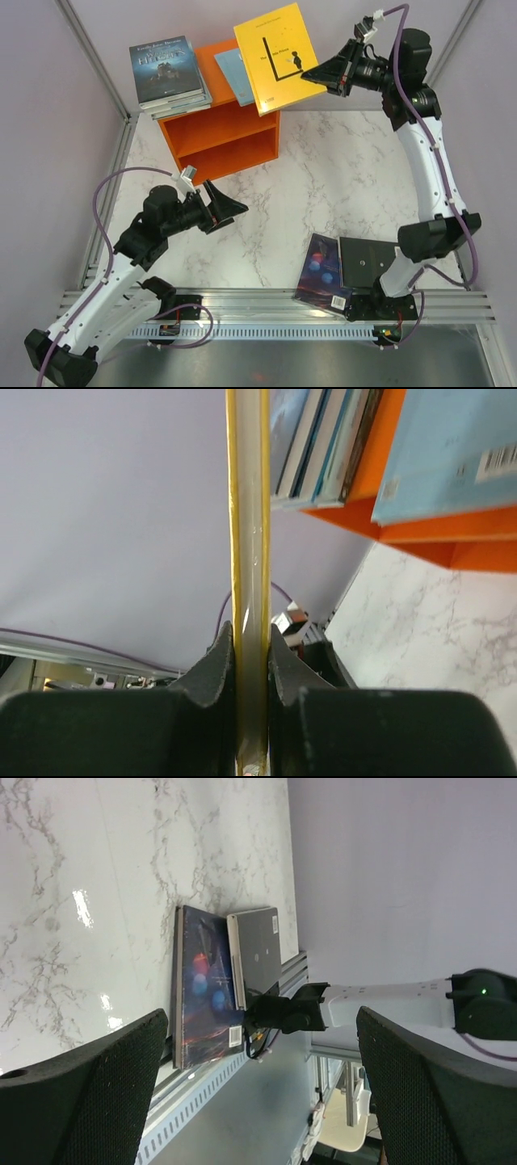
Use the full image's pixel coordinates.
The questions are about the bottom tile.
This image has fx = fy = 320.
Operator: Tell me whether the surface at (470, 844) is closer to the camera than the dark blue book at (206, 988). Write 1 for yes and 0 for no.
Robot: 0
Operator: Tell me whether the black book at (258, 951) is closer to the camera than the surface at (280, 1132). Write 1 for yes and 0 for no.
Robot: 1
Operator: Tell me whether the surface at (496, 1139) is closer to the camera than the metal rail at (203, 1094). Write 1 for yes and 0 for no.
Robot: 1
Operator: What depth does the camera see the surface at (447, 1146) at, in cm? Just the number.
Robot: 7.4
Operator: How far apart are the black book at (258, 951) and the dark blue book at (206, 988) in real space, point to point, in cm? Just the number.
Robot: 14.3
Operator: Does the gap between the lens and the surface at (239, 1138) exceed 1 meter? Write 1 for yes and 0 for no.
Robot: 0
